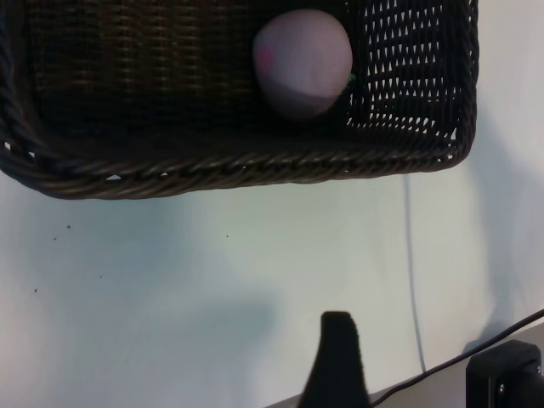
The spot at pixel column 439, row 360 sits 19 inches from the camera.
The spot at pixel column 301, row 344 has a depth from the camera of 14 inches.
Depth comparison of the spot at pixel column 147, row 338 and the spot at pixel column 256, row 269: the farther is the spot at pixel column 256, row 269.
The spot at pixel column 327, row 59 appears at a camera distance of 11 inches.
